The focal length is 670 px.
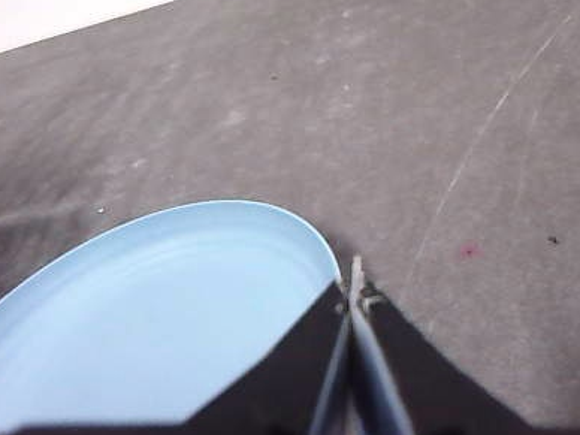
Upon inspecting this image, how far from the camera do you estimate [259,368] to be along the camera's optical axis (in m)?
0.094

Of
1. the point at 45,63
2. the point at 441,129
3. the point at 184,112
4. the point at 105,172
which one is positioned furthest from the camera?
the point at 45,63

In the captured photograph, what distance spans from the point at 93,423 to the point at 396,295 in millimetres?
137

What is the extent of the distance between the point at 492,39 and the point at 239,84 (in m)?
0.201

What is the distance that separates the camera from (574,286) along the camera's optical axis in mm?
262

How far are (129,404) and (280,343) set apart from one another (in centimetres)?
21.3

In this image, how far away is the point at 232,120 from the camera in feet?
1.608

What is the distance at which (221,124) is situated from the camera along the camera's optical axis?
492mm

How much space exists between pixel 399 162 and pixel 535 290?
0.126 meters

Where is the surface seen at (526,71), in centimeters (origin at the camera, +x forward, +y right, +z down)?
(39.8, 14.5, -9.0)

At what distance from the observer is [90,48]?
2.456ft

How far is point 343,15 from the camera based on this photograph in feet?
1.887

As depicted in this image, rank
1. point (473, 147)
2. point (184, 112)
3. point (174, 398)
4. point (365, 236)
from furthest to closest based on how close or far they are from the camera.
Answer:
point (184, 112) → point (473, 147) → point (365, 236) → point (174, 398)

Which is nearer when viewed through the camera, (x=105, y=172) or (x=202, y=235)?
(x=202, y=235)

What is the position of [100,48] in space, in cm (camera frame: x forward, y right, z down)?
(73.5, -20.2, -18.2)

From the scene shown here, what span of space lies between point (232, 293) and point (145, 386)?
0.183 feet

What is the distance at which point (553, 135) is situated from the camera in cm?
34.0

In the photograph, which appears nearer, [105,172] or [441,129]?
[441,129]

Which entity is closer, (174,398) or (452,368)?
(452,368)

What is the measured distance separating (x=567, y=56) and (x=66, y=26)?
2.113 ft

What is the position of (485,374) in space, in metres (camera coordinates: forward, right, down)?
(0.249, 0.072, 0.058)

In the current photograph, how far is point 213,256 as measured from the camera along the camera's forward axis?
35.3 centimetres

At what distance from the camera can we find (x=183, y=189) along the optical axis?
0.438 metres
